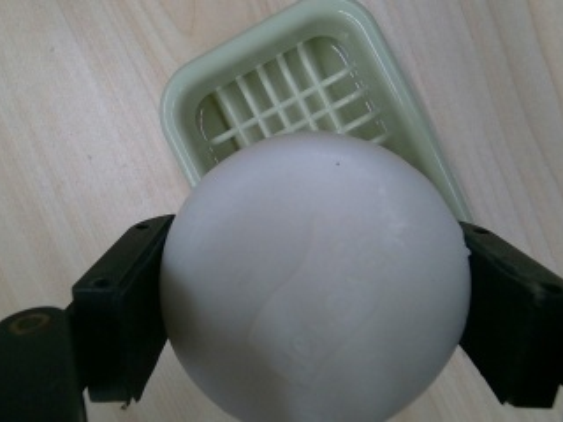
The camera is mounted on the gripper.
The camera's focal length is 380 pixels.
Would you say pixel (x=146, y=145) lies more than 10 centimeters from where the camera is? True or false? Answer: true
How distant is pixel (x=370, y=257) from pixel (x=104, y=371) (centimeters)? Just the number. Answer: 5.2
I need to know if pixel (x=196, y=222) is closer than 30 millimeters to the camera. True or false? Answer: false
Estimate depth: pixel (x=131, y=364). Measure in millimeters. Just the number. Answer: 69
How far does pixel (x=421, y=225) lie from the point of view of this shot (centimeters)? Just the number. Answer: 7.3
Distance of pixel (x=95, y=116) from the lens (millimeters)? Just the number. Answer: 166
